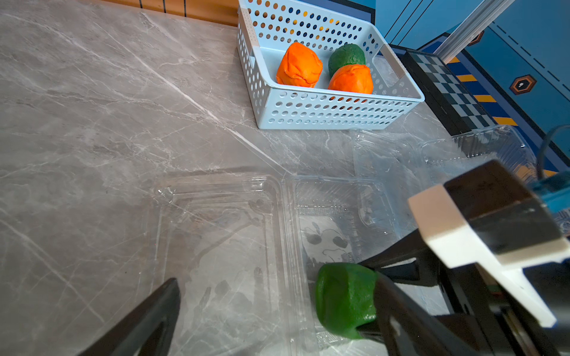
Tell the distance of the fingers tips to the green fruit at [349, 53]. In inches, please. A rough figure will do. Distance is 16 inches.
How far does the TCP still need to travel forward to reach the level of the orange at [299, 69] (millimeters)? Approx. 291 millimeters.
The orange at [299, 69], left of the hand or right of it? Right.
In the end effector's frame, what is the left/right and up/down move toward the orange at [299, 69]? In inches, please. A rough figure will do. The gripper should go 1 inch right and 3 inches up.
